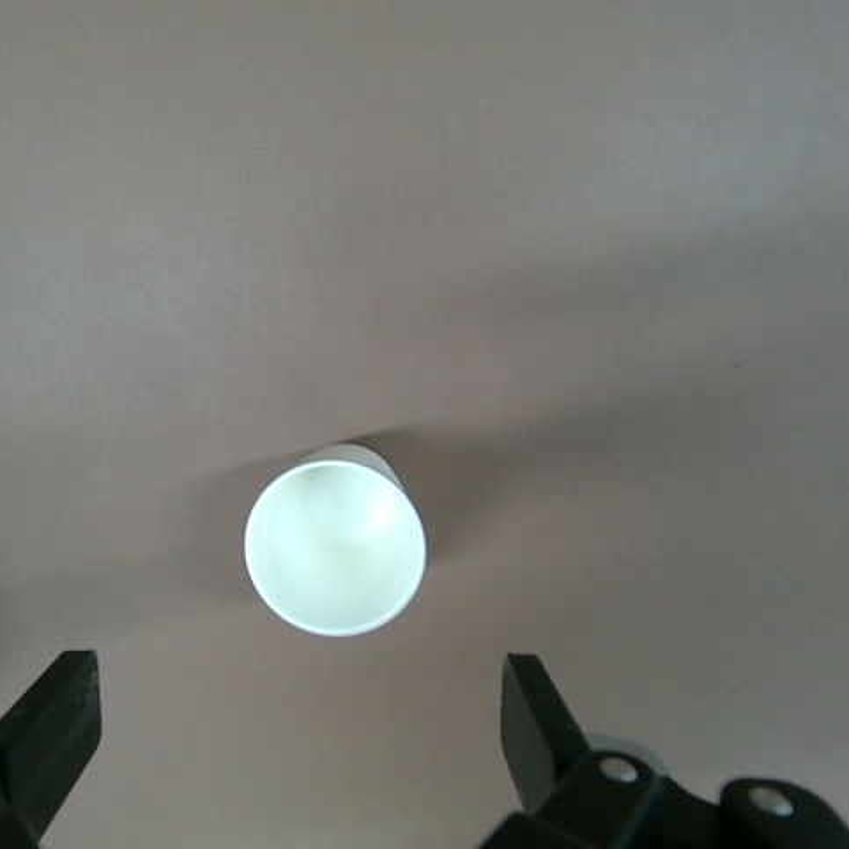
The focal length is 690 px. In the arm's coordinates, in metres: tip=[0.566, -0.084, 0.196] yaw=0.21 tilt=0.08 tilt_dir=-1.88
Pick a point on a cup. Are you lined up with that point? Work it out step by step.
Cup: at (335, 549)
Where the gripper would land: (338, 492)
Offset right in the image ~ -0.002 m
Offset up in the image ~ -0.028 m
Image right, in the arm's axes = (cos(yaw), sin(yaw)) = (cos(0.21), sin(0.21)) = (0.978, 0.208)
Image up, in the arm's axes = (-sin(yaw), cos(yaw)) = (-0.208, 0.978)
Move = offset right * image right + offset up * image up = -0.002 * (0.978, 0.208) + (-0.028) * (-0.208, 0.978) = (0.004, -0.028) m
Goal = tip + move = (0.566, -0.084) + (0.004, -0.028) = (0.570, -0.112) m
Distance to move = sqrt(0.004**2 + (-0.028)**2) = 0.028 m
Lined up (within 0.02 m)? 0.028 >= 0.02, so no
